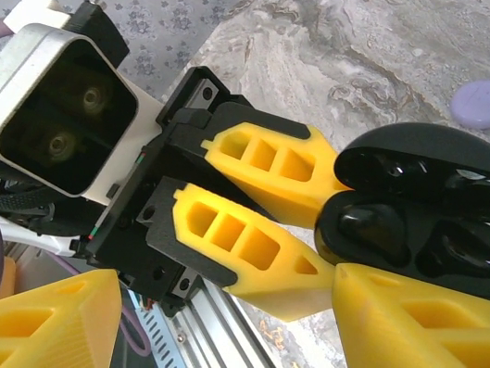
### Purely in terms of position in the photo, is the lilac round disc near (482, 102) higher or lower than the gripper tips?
higher

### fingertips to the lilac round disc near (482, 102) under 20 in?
yes

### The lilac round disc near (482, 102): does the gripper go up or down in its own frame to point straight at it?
down

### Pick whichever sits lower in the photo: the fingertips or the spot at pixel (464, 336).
the spot at pixel (464, 336)

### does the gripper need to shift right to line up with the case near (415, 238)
yes

